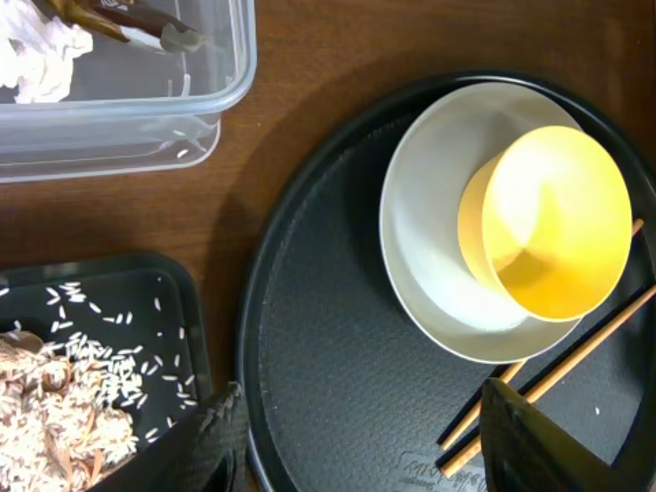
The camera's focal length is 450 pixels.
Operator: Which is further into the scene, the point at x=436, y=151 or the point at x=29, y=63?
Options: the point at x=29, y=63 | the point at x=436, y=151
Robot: the point at x=436, y=151
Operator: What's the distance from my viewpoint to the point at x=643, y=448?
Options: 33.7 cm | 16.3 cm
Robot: 33.7 cm
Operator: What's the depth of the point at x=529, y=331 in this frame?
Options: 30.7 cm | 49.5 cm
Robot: 30.7 cm
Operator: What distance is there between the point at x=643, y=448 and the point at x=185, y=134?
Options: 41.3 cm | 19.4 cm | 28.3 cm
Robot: 41.3 cm
